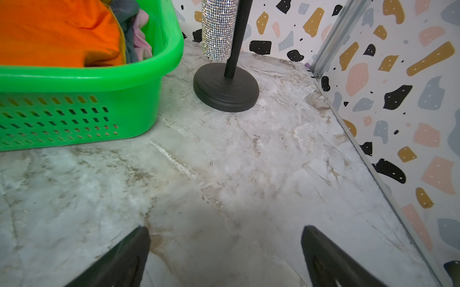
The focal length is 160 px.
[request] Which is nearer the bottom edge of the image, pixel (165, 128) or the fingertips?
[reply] The fingertips
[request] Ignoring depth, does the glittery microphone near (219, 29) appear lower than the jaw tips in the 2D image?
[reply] No
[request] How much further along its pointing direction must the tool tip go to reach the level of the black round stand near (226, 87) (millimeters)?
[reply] 197mm
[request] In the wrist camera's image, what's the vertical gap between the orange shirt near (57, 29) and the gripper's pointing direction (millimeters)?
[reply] Up by 111mm
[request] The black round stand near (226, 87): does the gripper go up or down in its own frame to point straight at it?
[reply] Up
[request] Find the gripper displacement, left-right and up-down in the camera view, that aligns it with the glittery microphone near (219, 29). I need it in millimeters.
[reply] Left by 10mm, up by 113mm
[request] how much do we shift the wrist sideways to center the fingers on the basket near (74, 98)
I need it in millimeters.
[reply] Left by 111mm
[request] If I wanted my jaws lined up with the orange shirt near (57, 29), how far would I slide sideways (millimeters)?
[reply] Left by 175mm
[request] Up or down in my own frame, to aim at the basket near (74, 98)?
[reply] Up
